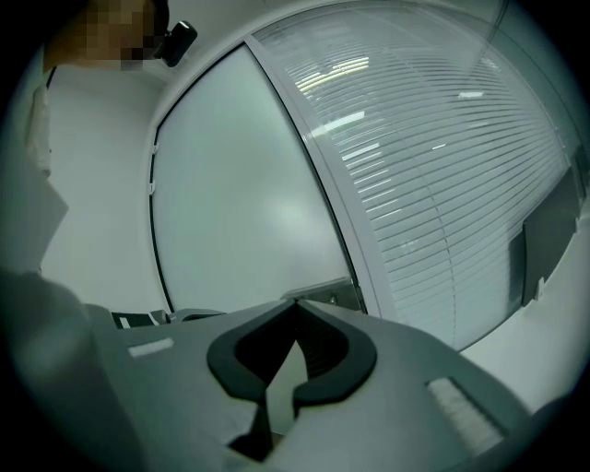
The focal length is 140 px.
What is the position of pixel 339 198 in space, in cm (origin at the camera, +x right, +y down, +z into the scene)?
(8.2, -6.6, 25.3)

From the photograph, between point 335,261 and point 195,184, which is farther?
point 195,184

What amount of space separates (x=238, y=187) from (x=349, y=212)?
297mm

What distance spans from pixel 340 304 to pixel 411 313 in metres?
0.164

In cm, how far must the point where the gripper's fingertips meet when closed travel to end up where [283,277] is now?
22.7

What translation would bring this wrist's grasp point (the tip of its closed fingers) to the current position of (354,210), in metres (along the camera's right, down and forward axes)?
(0.114, -0.095, 0.139)

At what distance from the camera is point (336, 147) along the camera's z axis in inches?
10.26

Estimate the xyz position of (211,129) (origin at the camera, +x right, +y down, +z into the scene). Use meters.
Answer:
(-0.320, -0.392, 0.403)

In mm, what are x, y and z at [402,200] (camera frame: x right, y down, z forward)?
(206, -64, 230)

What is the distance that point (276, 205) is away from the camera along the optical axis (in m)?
0.326

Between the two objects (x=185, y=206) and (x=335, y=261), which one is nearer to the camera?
(x=335, y=261)

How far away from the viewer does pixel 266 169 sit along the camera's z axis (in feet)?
1.086

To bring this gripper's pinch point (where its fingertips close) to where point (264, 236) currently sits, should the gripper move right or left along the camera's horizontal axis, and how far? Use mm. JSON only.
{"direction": "left", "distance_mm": 73}

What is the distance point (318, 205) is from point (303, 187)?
5.3cm

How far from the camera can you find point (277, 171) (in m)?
0.322

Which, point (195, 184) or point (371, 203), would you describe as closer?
point (371, 203)

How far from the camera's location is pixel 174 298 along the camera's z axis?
20.34 inches

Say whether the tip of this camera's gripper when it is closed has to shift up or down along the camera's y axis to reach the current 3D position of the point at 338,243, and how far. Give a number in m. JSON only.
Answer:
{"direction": "up", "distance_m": 0.031}

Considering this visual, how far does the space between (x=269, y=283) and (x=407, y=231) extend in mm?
331

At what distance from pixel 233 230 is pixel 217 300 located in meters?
0.250

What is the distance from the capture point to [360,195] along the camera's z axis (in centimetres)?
25.2

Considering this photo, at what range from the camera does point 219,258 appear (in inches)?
15.30

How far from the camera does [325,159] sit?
0.259 meters

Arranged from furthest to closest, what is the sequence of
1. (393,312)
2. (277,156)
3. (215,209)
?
(215,209), (277,156), (393,312)

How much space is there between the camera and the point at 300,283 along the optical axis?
1.026 feet

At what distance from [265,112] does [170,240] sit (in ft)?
2.097

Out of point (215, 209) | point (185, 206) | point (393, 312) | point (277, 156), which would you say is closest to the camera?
point (393, 312)
